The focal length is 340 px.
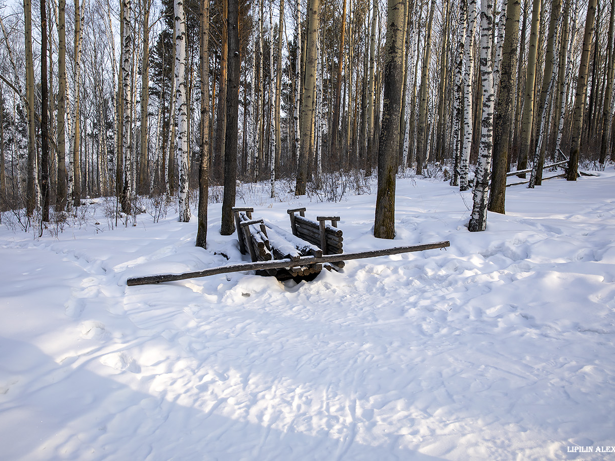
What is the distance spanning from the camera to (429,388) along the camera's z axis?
2664 millimetres

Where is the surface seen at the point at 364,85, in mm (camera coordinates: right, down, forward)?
(3341, -8584, 20136)

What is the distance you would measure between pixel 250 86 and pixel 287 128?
312 inches

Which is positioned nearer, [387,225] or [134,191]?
[387,225]

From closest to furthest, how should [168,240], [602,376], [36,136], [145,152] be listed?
[602,376] → [168,240] → [36,136] → [145,152]

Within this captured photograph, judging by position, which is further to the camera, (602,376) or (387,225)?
(387,225)

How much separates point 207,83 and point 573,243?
7345 mm

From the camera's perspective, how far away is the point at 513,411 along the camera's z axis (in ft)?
7.84

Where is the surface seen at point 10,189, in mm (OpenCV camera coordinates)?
(-18208, -2548, 20260)

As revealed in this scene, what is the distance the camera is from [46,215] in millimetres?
9254

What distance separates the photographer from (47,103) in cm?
855

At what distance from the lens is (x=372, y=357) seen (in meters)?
3.14

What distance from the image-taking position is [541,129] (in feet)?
36.8

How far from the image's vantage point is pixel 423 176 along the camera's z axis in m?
16.1

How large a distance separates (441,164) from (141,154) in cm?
1623

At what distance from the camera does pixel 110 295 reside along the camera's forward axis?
167 inches

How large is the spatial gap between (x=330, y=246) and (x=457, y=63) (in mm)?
9954

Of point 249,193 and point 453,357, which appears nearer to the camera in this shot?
point 453,357

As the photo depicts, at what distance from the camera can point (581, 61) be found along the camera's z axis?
1215cm

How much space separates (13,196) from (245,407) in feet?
50.1

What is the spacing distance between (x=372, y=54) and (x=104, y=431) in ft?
58.2

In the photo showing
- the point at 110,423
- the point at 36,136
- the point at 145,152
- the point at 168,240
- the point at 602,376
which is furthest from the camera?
the point at 145,152

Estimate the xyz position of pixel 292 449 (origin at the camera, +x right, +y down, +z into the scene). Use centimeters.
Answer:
(-10, 136, 211)
